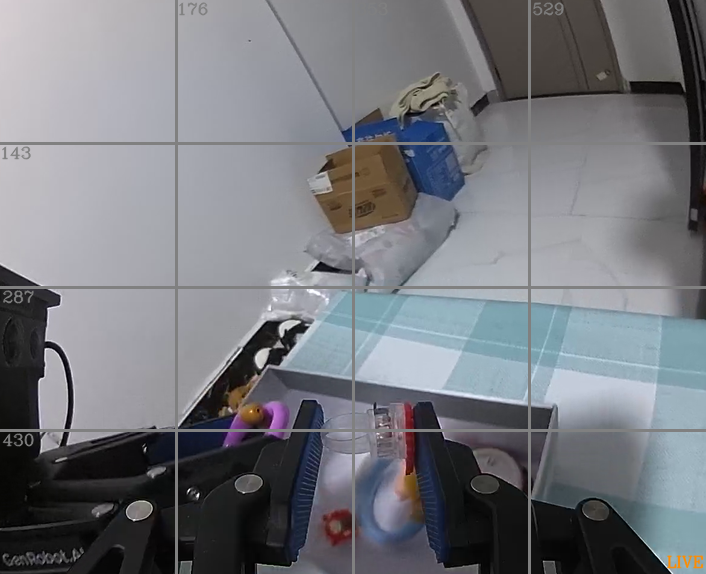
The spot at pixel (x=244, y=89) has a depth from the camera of 98.3 centimetres.
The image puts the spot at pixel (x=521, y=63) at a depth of 183.6 centimetres.
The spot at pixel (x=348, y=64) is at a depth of 127.2 centimetres.
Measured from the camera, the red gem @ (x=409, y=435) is 10.2 centimetres away.
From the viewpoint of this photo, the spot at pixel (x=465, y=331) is 26.8 centimetres away.
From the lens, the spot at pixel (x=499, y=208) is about 115.0 centimetres away.
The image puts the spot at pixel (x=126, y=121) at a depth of 75.2 centimetres.
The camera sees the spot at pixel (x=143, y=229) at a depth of 83.6 centimetres.
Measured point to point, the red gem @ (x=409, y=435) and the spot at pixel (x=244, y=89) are 114.7 centimetres apart.
